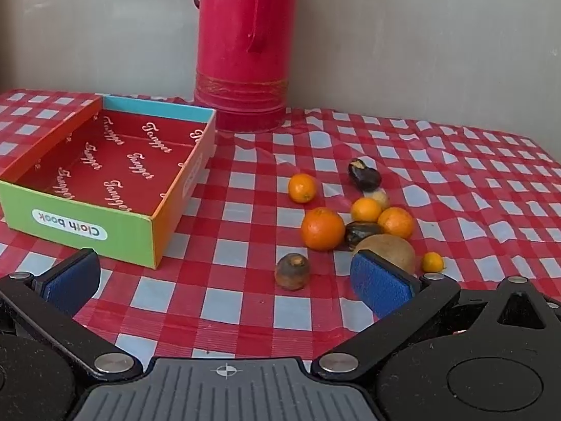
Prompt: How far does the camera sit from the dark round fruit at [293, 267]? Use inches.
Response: 11.9 in or so.

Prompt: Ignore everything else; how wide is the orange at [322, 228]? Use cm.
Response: Maybe 4.2 cm.

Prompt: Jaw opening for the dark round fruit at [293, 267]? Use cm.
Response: Maybe 2.8 cm.

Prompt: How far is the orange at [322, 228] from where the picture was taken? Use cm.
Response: 33.8 cm or so.

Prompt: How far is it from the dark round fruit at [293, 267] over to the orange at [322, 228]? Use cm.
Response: I get 5.5 cm.

